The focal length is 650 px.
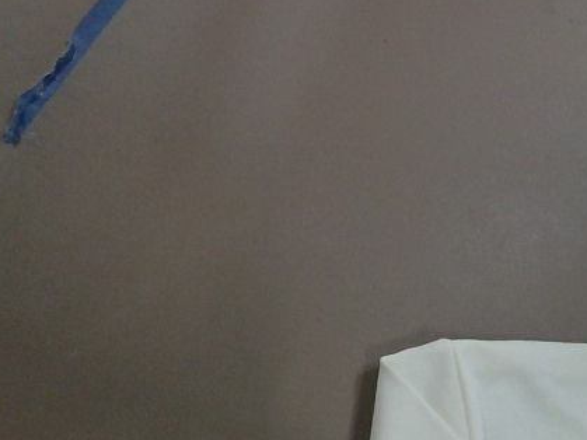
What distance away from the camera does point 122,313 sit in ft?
0.779

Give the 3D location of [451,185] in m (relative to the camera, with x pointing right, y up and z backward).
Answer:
(0.073, 0.016, -0.301)

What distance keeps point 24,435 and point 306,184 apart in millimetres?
144

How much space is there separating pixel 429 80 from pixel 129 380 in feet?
0.670

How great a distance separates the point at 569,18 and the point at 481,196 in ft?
0.487

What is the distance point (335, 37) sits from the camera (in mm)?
326

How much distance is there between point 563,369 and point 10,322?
0.218 metres

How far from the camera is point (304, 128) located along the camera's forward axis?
29.6cm

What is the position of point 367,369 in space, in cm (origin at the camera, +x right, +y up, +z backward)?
(2.9, -5.8, -25.0)

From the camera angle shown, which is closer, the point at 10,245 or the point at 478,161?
the point at 10,245

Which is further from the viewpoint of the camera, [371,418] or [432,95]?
[432,95]

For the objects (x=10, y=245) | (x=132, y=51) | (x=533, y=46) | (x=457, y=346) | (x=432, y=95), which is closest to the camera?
(x=10, y=245)

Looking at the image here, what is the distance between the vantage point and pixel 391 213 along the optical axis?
28.6 centimetres

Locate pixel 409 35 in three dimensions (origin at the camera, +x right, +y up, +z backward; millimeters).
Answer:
(60, 95, -339)

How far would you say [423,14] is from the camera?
1.144 ft

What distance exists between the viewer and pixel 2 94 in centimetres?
26.7

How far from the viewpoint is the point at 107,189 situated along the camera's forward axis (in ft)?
0.849

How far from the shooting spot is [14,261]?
0.237 meters

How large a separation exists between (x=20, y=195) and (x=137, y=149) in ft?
0.160

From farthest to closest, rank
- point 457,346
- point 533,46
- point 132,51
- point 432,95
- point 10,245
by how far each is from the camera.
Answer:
point 533,46, point 432,95, point 132,51, point 457,346, point 10,245

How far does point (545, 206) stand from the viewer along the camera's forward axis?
0.308m

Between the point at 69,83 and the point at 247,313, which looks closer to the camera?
the point at 247,313

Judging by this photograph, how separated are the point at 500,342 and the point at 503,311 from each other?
0.015 meters
